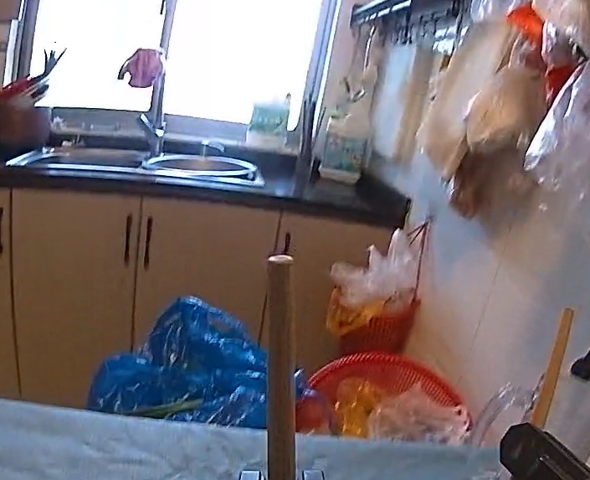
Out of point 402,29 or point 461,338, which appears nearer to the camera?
point 461,338

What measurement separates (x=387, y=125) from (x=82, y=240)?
957 millimetres

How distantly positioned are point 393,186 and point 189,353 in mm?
913

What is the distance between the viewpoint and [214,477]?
42.4 centimetres

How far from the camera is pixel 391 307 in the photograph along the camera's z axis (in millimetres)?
1199

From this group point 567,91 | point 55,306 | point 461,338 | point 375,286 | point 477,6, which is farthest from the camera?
point 55,306

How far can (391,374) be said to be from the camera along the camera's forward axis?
3.047 ft

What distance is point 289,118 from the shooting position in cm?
186.7

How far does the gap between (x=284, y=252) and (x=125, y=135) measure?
2.642 feet

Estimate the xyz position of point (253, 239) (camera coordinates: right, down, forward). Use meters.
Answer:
(-0.108, -0.003, 1.371)

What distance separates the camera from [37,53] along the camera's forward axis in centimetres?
168.9

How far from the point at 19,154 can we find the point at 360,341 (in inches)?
46.65

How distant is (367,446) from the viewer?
515 millimetres

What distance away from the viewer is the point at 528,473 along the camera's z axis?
0.484 feet

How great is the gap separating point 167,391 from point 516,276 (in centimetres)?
62.9

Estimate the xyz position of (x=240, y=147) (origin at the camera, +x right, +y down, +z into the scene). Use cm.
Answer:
(-19.2, -33.9, 183.5)

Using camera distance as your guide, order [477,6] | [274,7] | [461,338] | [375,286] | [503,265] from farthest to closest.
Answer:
[274,7], [375,286], [461,338], [503,265], [477,6]

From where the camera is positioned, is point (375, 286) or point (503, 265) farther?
point (375, 286)

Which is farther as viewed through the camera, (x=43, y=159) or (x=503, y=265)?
(x=43, y=159)

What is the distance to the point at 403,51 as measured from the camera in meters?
1.507

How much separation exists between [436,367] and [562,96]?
698mm

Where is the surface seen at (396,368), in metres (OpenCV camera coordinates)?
(0.191, 0.235, 0.929)

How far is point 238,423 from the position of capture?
0.626 meters
